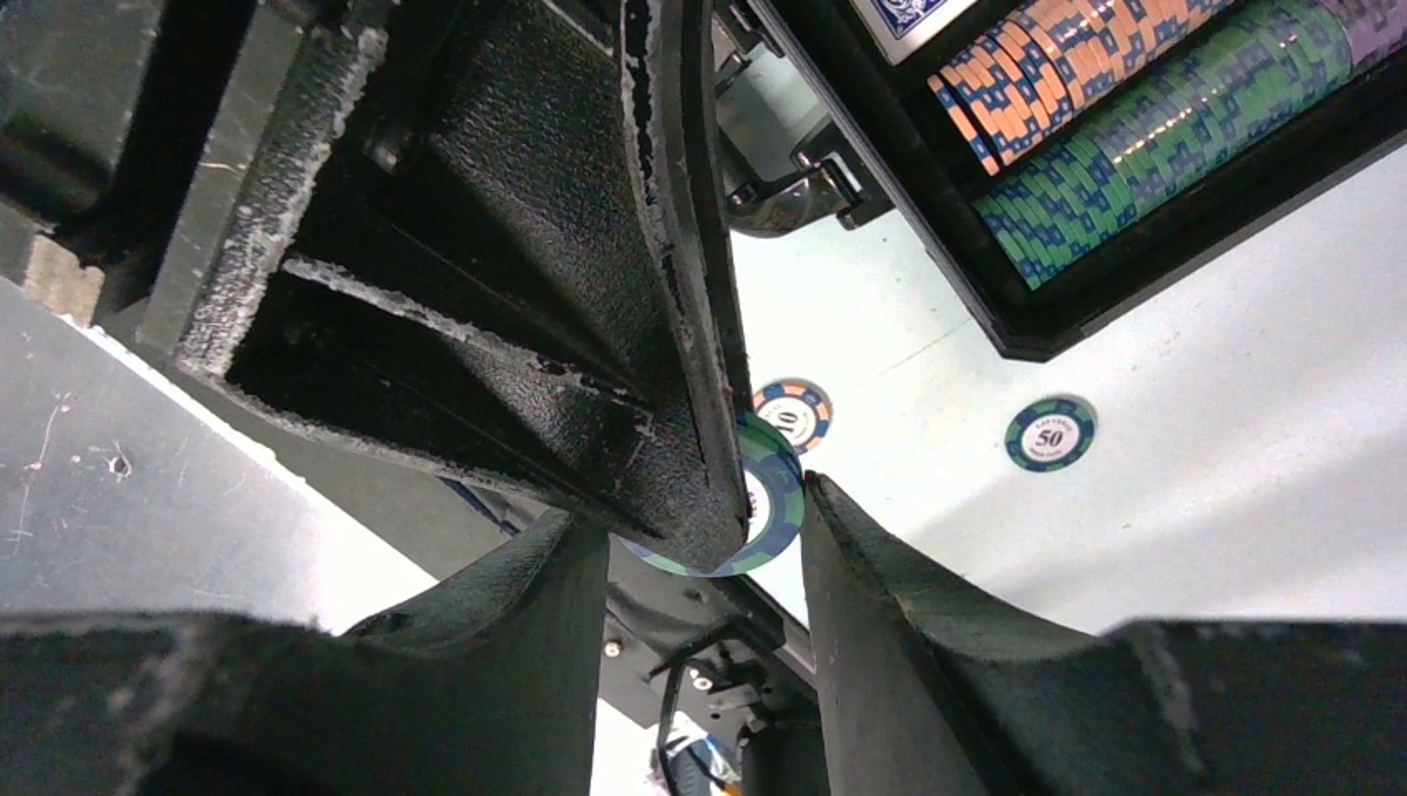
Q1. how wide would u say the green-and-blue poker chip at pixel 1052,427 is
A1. about 4.1 cm

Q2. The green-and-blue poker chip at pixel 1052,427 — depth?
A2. about 33.4 cm

